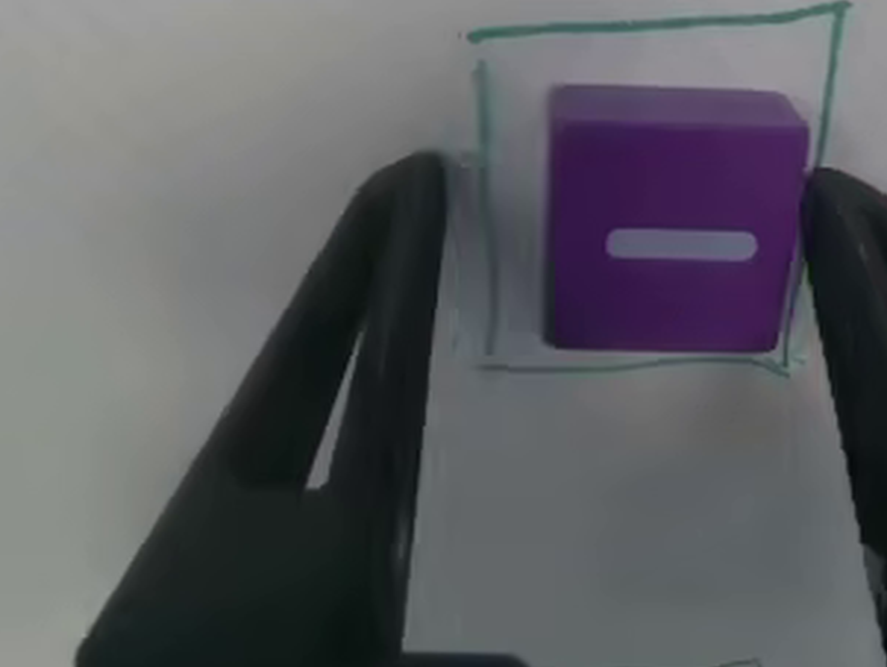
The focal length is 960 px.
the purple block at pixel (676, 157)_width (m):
0.033
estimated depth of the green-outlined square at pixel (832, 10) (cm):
11.6
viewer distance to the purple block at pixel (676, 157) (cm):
12.0
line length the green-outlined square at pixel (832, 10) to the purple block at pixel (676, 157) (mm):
26
